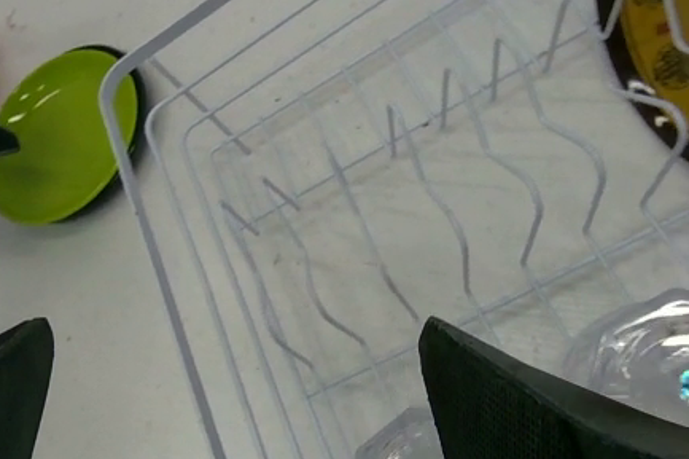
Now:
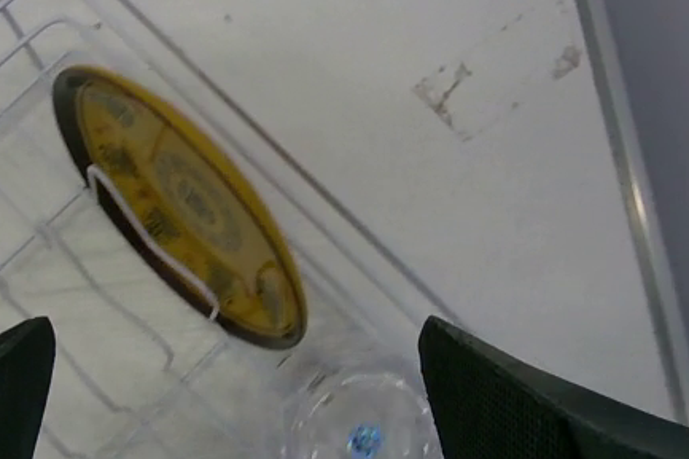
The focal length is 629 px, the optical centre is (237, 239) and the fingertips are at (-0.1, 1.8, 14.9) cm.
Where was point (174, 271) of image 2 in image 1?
[672, 125]
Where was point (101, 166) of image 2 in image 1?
out of view
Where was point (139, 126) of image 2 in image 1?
out of view
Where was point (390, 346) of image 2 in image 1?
out of view
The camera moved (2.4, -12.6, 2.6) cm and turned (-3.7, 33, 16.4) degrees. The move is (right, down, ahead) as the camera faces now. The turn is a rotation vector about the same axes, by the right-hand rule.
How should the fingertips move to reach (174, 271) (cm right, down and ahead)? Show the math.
Match in image 1: (672, 125)
Lens distortion: small
Without the rotation = (672, 125) rotated by (3.7, -33, -16.4) degrees = (217, 51)
Parallax in y = 51 - 271 = -220 px
Pixels from centre = 51 - 239 = -188 px
Depth = (focal length * move down - pixels from centre * move ahead) / parallax = (629 * (-12.6) - (-188) * 2.6) / (-220) = (-7925.4 - (-488.8)) / (-220) = -7436.6 / (-220) = 33.8 cm
Right of the camera = (x - centre x) * depth / focal length = (174 - 237) * 33.8 / 629 = -3.4 cm
Down from the camera = (y - centre y) * depth / focal length = (271 - 239) * 33.8 / 629 = 1.7 cm
From the fingertips = (right, down, depth) - fingertips = (-3.4, 1.7, 33.8) - (-0.1, 1.8, 14.9) = (-3.3, -0.1, 18.9) cm
Between the fingers? no
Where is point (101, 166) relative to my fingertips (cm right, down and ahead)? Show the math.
Match in image 1: out of view, so can't triangulate
Depth by eye ≈ 31.2 cm
Right of the camera = (x - centre x) * depth / focal length = (101 - 237) * 31.2 / 629 = -6.7 cm
Down from the camera = (y - centre y) * depth / focal length = (166 - 239) * 31.2 / 629 = -3.6 cm
From the fingertips = (right, down, depth) - fingertips = (-6.7, -3.6, 31.2) - (-0.1, 1.8, 14.9) = (-6.6, -5.4, 16.3) cm
Between the fingers? no
